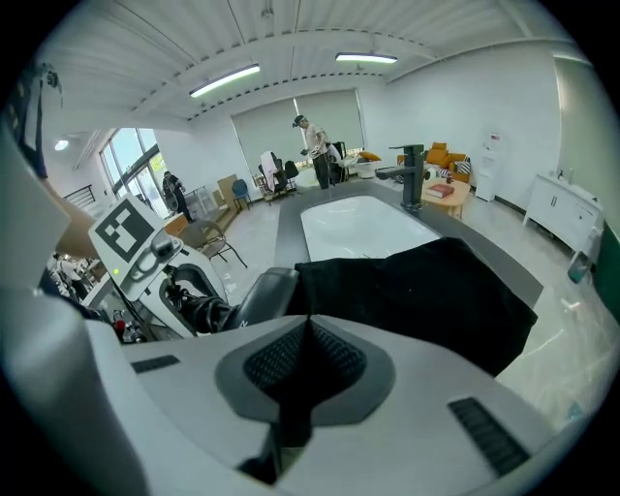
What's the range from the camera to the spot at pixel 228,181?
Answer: 3.70m from the camera.
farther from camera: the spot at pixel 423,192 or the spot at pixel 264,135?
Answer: The spot at pixel 264,135 is the farther one.
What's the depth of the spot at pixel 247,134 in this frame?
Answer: The spot at pixel 247,134 sits about 3.24m away.
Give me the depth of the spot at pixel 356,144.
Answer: I'd say 3.78m.
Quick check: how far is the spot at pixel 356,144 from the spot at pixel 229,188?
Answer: Just about 4.00m.
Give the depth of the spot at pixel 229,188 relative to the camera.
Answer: The camera is 3.79m from the spot at pixel 229,188.
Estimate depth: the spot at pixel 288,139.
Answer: Approximately 3.52m.
